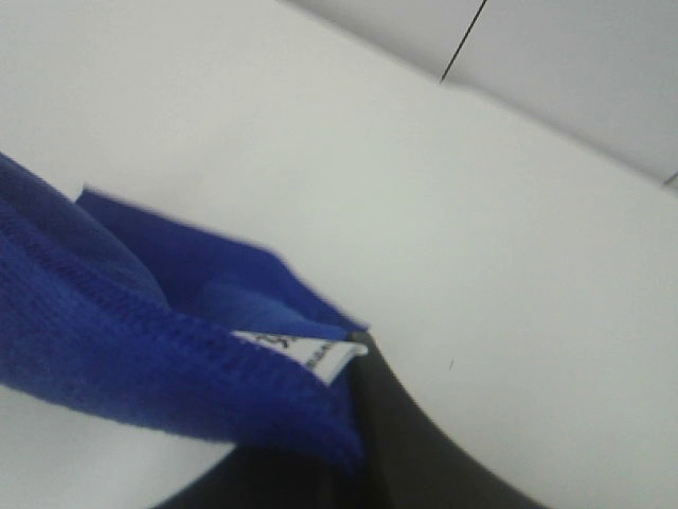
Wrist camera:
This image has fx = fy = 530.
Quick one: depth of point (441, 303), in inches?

roughly 23.8 inches

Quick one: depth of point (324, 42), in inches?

roughly 32.1 inches

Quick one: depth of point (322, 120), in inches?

roughly 28.4 inches

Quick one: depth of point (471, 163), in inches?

roughly 30.0 inches

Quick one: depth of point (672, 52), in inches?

roughly 28.8 inches

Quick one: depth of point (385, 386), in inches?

roughly 3.6 inches

